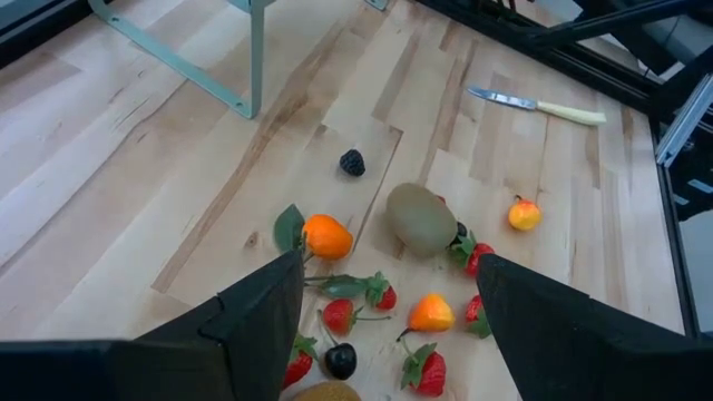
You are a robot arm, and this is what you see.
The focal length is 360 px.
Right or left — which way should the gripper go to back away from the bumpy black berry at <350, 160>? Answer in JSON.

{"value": "right"}

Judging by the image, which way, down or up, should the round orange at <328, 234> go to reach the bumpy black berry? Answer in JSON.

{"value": "up"}

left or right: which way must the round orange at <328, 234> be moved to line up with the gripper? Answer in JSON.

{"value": "right"}

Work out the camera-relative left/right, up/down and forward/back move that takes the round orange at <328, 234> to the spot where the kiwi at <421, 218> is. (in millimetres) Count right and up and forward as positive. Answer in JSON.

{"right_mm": 79, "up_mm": 11, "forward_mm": 27}

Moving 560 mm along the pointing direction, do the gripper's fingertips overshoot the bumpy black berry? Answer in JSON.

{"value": true}

